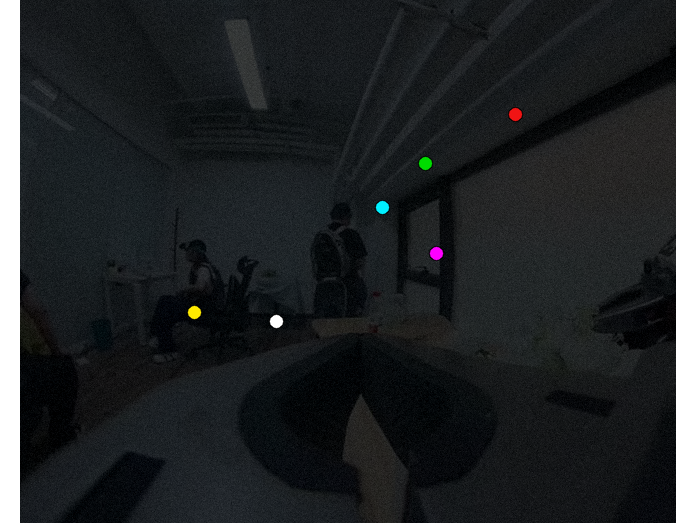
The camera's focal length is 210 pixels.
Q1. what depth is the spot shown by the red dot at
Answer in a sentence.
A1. I'd say 0.67 meters.

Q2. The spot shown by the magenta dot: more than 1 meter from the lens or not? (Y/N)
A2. Y

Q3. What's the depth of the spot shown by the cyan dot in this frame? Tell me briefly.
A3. Estimated at 2.47 meters.

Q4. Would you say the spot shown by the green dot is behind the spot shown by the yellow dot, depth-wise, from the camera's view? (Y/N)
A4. N

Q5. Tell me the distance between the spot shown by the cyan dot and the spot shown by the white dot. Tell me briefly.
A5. Approximately 2.31 meters.

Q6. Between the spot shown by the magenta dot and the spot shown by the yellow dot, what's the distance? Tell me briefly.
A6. Around 2.36 meters.

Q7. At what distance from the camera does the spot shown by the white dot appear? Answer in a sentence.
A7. That's 3.17 meters.

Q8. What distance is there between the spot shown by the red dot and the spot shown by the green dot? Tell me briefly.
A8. approx 0.74 meters

